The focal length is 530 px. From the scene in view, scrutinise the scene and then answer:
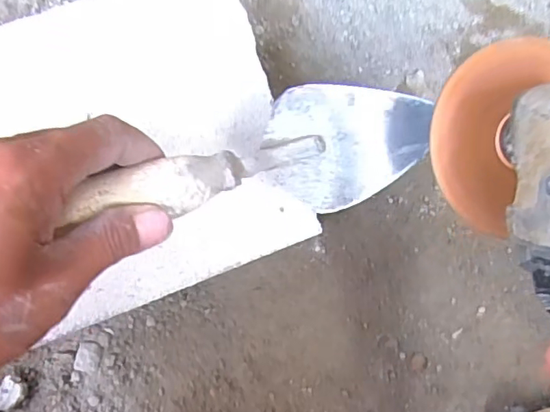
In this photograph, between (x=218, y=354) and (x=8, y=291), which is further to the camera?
(x=218, y=354)

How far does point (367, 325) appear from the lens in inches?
17.07

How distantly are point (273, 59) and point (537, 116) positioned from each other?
0.819 ft

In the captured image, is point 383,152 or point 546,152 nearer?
point 546,152

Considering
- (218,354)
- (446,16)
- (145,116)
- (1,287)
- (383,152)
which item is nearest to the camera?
(1,287)

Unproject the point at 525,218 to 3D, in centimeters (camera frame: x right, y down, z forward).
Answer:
(10.9, 0.6, 23.7)

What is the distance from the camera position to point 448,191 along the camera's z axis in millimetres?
272

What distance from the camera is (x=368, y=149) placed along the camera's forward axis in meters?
0.302

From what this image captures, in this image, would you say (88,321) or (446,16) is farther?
(446,16)

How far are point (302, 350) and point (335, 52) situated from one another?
24.6cm

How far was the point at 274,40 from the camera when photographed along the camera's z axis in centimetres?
43.7

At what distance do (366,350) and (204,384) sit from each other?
0.133 metres

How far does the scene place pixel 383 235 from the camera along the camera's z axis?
1.431 ft

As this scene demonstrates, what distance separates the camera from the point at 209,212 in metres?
0.343

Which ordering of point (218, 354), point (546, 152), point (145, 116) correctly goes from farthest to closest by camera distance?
point (218, 354), point (145, 116), point (546, 152)

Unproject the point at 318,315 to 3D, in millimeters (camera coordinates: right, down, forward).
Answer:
(34, 88, 425)

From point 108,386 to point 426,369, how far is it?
10.10 inches

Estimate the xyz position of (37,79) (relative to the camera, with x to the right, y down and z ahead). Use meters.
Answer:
(-0.152, -0.081, 0.331)

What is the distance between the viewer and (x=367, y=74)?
44.7 cm

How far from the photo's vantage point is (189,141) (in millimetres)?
341

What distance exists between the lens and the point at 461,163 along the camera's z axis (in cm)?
27.4

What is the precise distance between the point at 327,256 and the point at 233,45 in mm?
179

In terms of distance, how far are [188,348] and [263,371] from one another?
0.062 meters
